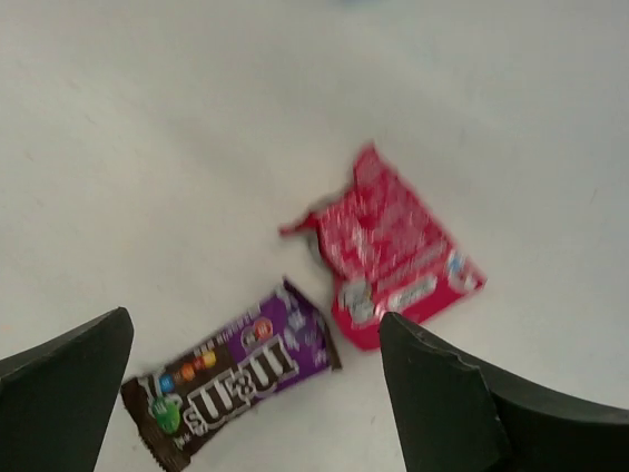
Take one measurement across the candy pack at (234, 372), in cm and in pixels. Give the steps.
Actual size ≈ 12.6 cm
Endpoints: (140, 435), (323, 315)
Apparent size = √((323 - 140)² + (435 - 315)²) = 219 px
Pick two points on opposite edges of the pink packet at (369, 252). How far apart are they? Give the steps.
Actual size ≈ 8.6 cm
Endpoints: (326, 201), (426, 319)
Apparent size = √((426 - 326)² + (319 - 201)²) = 155 px
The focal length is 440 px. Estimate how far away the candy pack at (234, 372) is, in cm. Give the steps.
Distance = focal length × actual size / apparent size = 440 × 12.6 / 219 = 25.3 cm
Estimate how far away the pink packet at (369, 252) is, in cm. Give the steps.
Distance = focal length × actual size / apparent size = 440 × 8.6 / 155 = 24.4 cm
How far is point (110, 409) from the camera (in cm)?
13.5
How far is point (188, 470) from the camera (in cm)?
27.1
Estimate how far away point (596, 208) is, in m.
0.249
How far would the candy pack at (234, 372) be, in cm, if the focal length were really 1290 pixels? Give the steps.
Distance = focal length × actual size / apparent size = 1290 × 12.6 / 219 = 74.2 cm
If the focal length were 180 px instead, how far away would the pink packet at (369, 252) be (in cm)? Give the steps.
Distance = focal length × actual size / apparent size = 180 × 8.6 / 155 = 10.0 cm
